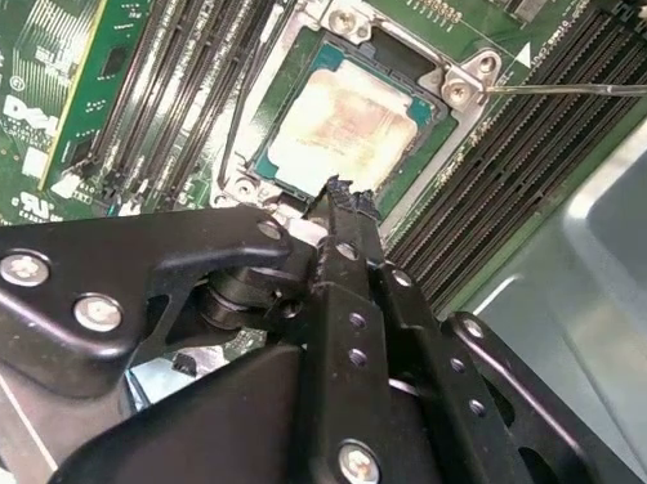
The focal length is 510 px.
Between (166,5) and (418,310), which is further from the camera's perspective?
(166,5)

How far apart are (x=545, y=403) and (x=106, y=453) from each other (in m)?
0.086

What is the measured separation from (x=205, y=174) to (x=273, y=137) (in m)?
0.033

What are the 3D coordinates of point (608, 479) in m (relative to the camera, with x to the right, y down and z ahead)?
(0.050, 0.041, 0.089)

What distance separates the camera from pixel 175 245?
0.092 meters

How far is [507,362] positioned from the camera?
0.371 ft

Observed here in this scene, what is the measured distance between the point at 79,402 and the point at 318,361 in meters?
0.034

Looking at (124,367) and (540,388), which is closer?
(124,367)

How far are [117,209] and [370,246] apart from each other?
0.100m

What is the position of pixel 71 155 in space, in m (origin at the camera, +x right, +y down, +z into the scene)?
(-0.083, -0.029, 0.166)

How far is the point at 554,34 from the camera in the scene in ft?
0.563

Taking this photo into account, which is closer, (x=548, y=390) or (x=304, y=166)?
(x=548, y=390)

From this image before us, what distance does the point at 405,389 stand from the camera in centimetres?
9.2

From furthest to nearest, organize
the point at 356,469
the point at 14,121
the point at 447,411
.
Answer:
the point at 14,121, the point at 447,411, the point at 356,469

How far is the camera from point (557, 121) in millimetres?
189

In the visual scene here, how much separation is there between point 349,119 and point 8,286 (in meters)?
0.133

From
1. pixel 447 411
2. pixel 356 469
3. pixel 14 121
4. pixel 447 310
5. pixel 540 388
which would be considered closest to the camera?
pixel 356 469

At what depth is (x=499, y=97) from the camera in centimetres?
18.3

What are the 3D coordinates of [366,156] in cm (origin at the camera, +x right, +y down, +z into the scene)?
(1.5, -3.1, 18.6)

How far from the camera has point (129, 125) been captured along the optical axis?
0.181 metres

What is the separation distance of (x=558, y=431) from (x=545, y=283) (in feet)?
0.362

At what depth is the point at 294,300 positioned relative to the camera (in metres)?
0.115

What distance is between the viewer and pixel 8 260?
6.8cm
